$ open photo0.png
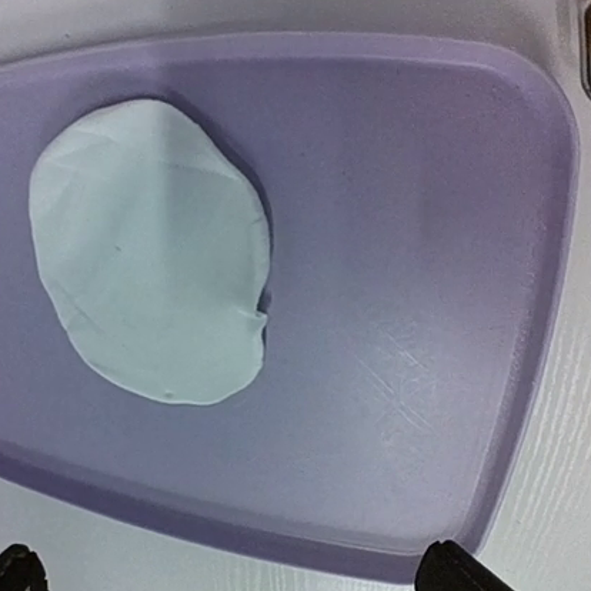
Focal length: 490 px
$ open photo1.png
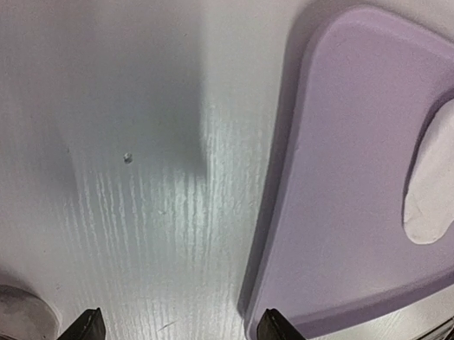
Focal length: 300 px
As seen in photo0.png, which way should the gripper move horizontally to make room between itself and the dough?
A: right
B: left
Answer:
A
